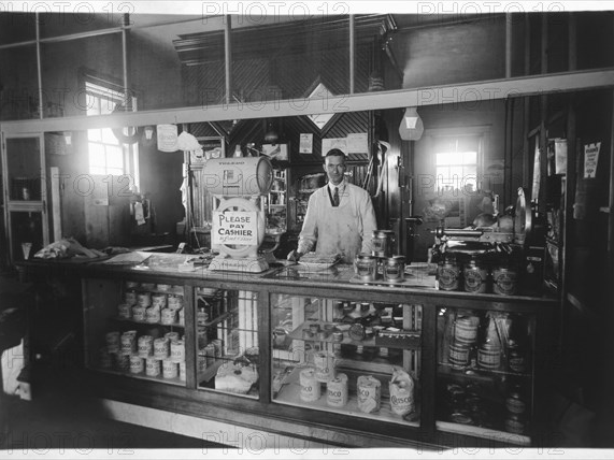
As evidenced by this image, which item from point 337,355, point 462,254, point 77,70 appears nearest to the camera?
point 462,254

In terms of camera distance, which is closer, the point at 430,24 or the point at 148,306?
the point at 148,306

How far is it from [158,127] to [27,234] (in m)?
2.49

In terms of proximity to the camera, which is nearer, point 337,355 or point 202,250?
point 337,355

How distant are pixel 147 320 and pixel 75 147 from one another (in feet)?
7.52

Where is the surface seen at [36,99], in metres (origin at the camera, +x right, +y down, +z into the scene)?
(-3.13, -1.51, 4.89)

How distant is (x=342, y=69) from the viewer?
5.87 meters

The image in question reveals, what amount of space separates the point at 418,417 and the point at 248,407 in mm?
1044

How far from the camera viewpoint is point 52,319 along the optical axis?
325cm

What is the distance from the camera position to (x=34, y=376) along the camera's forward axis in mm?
3234

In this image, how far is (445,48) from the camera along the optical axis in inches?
289

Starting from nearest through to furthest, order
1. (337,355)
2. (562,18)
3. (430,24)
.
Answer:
(337,355) → (562,18) → (430,24)

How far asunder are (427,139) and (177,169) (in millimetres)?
4451

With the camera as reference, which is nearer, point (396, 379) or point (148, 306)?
point (396, 379)

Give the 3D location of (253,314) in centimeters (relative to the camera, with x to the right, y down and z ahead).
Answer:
(-39, 62, 310)

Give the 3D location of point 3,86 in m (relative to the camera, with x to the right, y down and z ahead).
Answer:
(-3.37, -1.60, 4.70)

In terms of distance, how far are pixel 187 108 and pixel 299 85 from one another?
10.5ft

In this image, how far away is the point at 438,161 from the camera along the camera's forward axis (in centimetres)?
729

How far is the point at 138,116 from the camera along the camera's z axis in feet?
10.7

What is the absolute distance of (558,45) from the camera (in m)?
4.32

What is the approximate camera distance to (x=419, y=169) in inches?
290

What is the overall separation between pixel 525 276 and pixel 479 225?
138 cm

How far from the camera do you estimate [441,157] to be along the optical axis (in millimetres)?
7290
